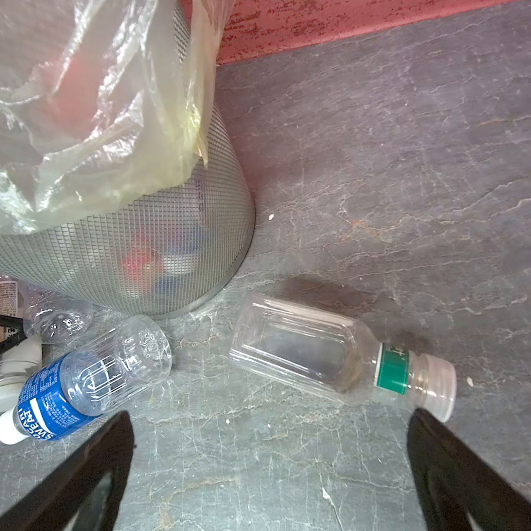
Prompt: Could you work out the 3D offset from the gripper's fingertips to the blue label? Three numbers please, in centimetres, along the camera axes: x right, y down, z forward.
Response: (-18.5, 7.7, 16.0)

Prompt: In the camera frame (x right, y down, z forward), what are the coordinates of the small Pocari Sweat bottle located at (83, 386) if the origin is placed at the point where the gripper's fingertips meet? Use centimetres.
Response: (-15.5, 5.2, 16.1)

